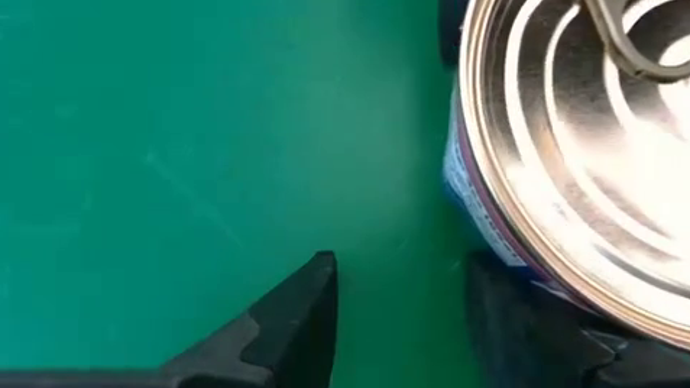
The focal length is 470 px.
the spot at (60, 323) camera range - 4.5 in
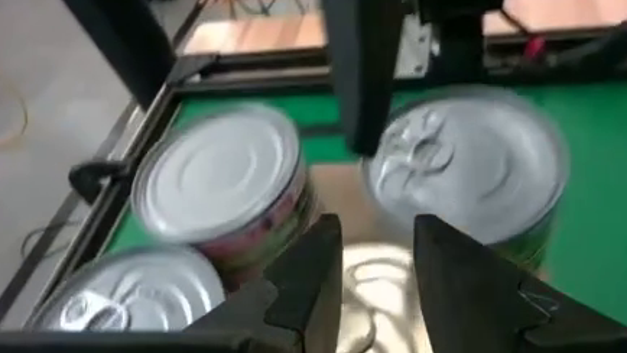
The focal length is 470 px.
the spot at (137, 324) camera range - 7.4 in
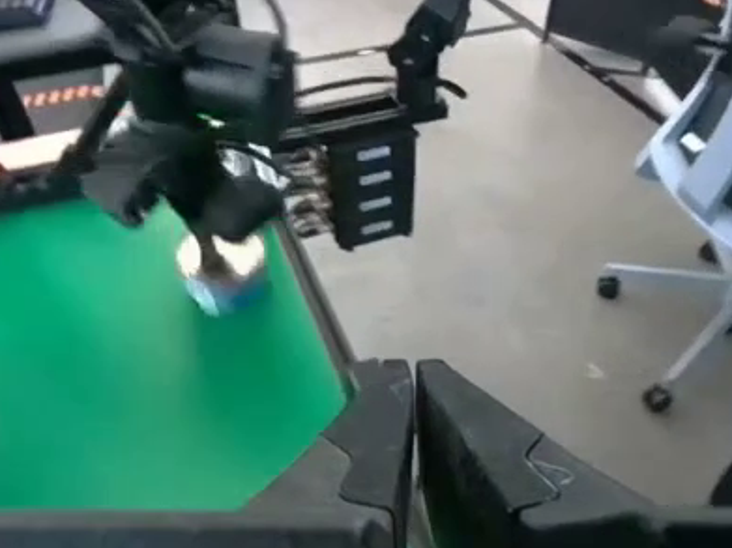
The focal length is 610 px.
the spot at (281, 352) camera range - 21.1 in
